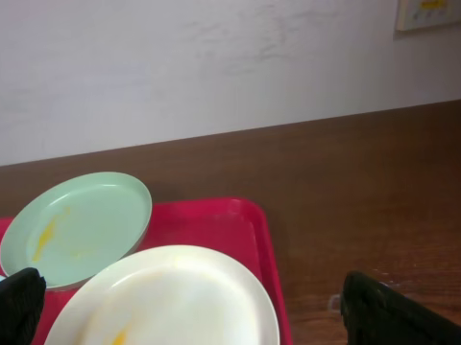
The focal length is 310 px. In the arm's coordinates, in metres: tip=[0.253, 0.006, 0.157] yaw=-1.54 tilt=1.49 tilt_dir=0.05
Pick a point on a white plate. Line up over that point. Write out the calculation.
White plate: at (173, 297)
Where the gripper would land: below the picture
Error right in the picture ~ -0.045 m
Error up in the picture ~ 0.128 m
Picture right, in the arm's axes = (cos(yaw), sin(yaw)) = (cos(-1.54), sin(-1.54)) = (0.031, -1.000)
Picture up, in the arm's axes = (-sin(yaw), cos(yaw)) = (1.000, 0.031)
Move = error right * picture right + error up * picture up = -0.045 * (0.031, -1.000) + 0.128 * (1.000, 0.031) = (0.127, 0.049) m
Target = tip + move = (0.253, 0.006) + (0.127, 0.049) = (0.380, 0.055) m
Length of the move = sqrt(0.127**2 + 0.049**2) = 0.136 m
Lined up already (within 0.02 m)? 0.136 >= 0.02, so no
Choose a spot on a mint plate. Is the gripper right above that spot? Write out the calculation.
Mint plate: at (78, 225)
Where the gripper would land: below the picture
Error right in the picture ~ -0.176 m
Error up in the picture ~ 0.250 m
Picture right, in the arm's axes = (cos(yaw), sin(yaw)) = (cos(-1.54), sin(-1.54)) = (0.031, -1.000)
Picture up, in the arm's axes = (-sin(yaw), cos(yaw)) = (1.000, 0.031)
Move = error right * picture right + error up * picture up = -0.176 * (0.031, -1.000) + 0.250 * (1.000, 0.031) = (0.245, 0.184) m
Target = tip + move = (0.253, 0.006) + (0.245, 0.184) = (0.498, 0.190) m
Length of the move = sqrt(0.245**2 + 0.184**2) = 0.306 m
Lined up (within 0.02 m)? 0.306 >= 0.02, so no
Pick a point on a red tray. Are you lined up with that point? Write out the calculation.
Red tray: at (255, 239)
Where the gripper would land: below the picture
Error right in the picture ~ 0.043 m
Error up in the picture ~ 0.200 m
Picture right, in the arm's axes = (cos(yaw), sin(yaw)) = (cos(-1.54), sin(-1.54)) = (0.031, -1.000)
Picture up, in the arm's axes = (-sin(yaw), cos(yaw)) = (1.000, 0.031)
Move = error right * picture right + error up * picture up = 0.043 * (0.031, -1.000) + 0.200 * (1.000, 0.031) = (0.201, -0.037) m
Target = tip + move = (0.253, 0.006) + (0.201, -0.037) = (0.454, -0.031) m
Length of the move = sqrt(0.201**2 + (-0.037)**2) = 0.204 m
Lined up (within 0.02 m)? 0.204 >= 0.02, so no
